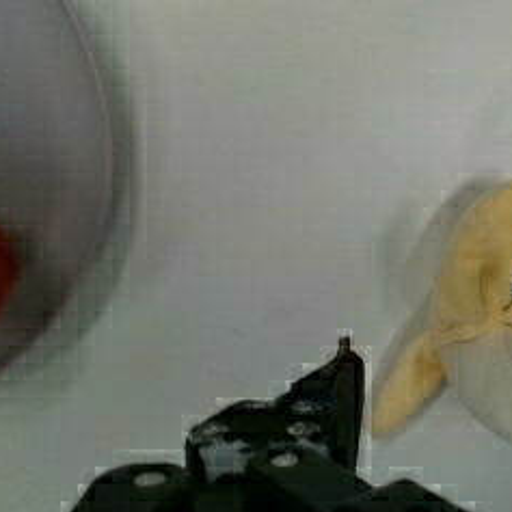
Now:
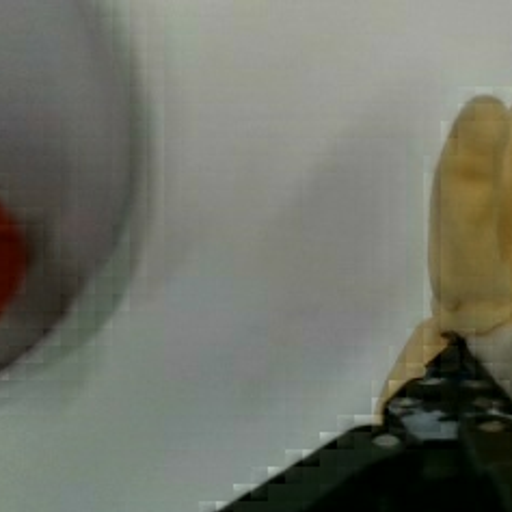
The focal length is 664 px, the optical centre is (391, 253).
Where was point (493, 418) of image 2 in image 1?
on the gripper
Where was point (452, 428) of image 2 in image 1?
on the gripper
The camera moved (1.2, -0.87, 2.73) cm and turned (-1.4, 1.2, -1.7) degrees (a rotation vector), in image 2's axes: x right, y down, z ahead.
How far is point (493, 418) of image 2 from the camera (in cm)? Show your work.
In image 1: it moves with the camera, so can't triangulate
Depth ~ 12.0 cm
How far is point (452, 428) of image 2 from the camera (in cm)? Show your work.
In image 1: it moves with the camera, so can't triangulate
Depth ~ 11.4 cm
